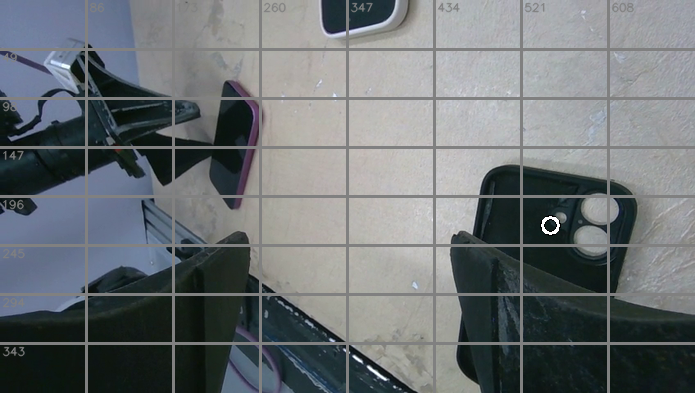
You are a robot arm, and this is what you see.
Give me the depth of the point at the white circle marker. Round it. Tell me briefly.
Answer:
Around 20 cm.
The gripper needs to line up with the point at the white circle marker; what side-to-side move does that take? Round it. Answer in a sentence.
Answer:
It's 11 cm to the right.
